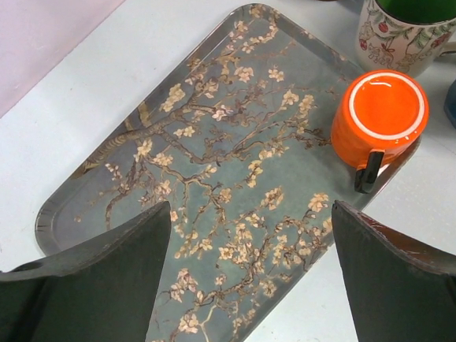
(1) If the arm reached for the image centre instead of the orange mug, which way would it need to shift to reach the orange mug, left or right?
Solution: right
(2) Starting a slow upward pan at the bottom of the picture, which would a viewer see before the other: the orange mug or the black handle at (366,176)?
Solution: the black handle
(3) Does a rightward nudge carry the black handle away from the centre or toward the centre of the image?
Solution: away from the centre
